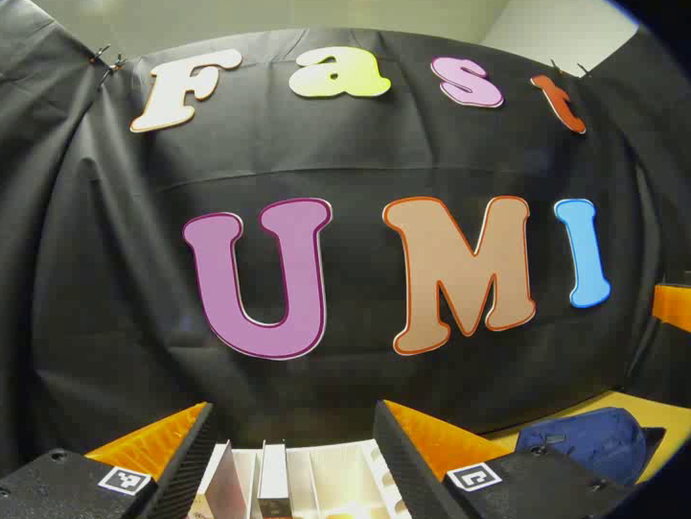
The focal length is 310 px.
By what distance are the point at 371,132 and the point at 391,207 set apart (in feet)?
0.626

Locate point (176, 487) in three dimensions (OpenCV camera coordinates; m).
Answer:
(-0.053, 0.091, 0.065)

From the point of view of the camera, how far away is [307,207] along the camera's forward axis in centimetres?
45.8

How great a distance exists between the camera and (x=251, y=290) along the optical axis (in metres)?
0.529

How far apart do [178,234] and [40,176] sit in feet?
1.217

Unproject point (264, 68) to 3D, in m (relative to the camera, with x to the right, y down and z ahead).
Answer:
(-0.177, -0.545, 0.607)

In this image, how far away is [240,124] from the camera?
1.898 feet

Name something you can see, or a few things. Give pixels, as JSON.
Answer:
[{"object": "white bookshelf", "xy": [352, 502]}]

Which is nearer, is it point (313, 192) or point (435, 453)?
point (435, 453)

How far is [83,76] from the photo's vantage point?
49.0 centimetres

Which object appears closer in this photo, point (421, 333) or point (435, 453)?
point (435, 453)

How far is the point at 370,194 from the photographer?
21.30 inches

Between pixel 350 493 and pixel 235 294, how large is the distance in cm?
45.6

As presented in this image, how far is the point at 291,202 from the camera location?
46.5cm

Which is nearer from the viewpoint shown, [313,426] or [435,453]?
[435,453]

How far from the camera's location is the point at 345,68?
0.602 meters

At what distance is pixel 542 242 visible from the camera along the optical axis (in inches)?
23.13

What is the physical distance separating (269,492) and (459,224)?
1.804 feet
